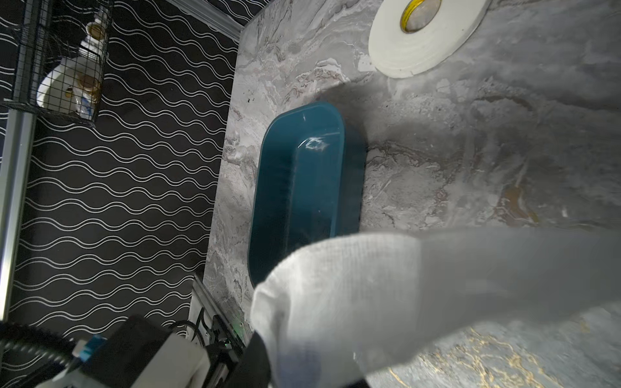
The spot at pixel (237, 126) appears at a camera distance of 58 centimeters.
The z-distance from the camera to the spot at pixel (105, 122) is 52 centimeters.
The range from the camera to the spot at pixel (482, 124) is 19 centimeters.
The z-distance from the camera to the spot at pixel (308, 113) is 28 centimeters.
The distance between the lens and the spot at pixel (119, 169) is 55 centimeters.
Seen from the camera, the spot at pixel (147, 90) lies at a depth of 57 centimeters.
